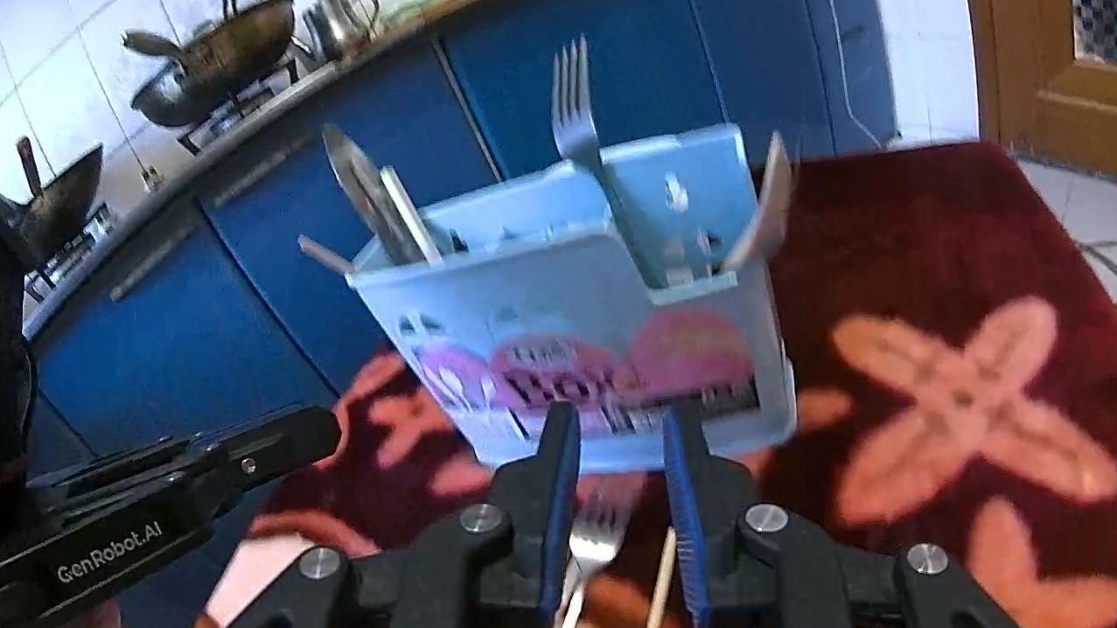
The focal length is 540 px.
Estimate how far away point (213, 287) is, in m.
0.543
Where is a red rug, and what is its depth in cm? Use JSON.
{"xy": [982, 407], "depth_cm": 21.2}
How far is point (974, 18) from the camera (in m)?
1.072
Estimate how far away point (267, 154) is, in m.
0.547
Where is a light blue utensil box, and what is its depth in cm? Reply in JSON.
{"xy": [535, 316], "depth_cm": 21.6}
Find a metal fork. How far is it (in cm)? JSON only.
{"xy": [598, 529], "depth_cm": 22.8}
